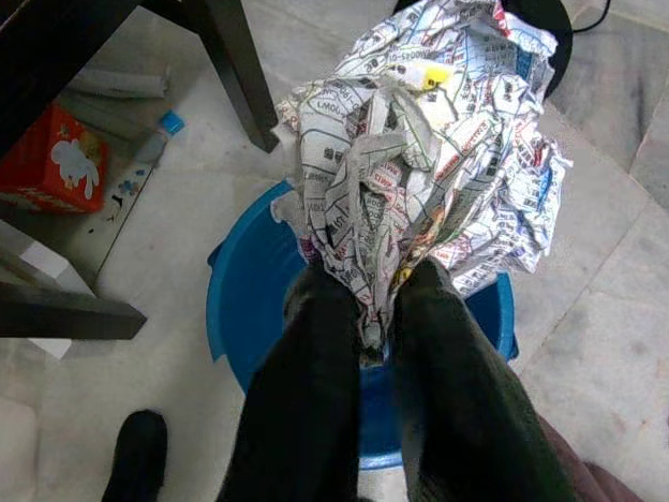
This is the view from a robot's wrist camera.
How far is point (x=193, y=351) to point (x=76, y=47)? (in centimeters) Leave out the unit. 44.6
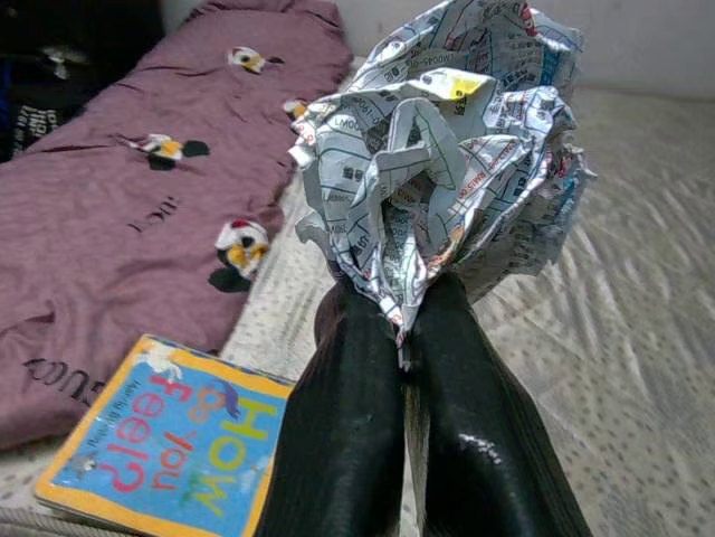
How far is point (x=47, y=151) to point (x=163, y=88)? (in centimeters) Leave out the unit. 29.2
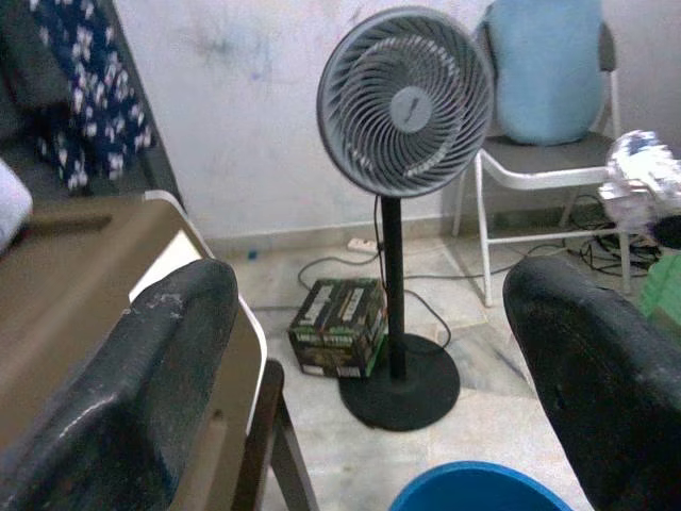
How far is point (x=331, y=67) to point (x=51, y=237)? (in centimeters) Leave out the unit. 40.7
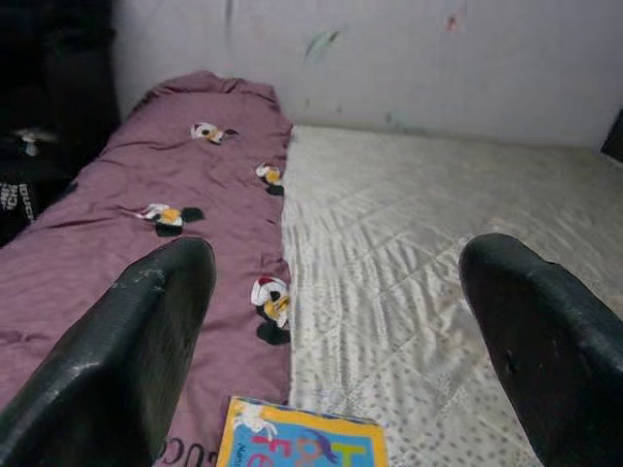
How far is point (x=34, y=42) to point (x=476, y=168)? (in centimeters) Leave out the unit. 124.2
